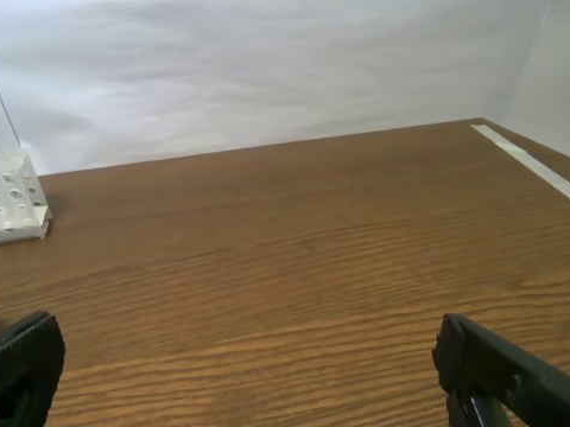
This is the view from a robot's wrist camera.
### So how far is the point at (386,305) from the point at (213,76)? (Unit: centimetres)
40.7 centimetres

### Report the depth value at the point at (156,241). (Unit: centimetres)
41.6 centimetres

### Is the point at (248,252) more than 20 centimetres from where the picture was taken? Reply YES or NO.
YES

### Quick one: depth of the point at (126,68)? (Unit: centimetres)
52.3 centimetres

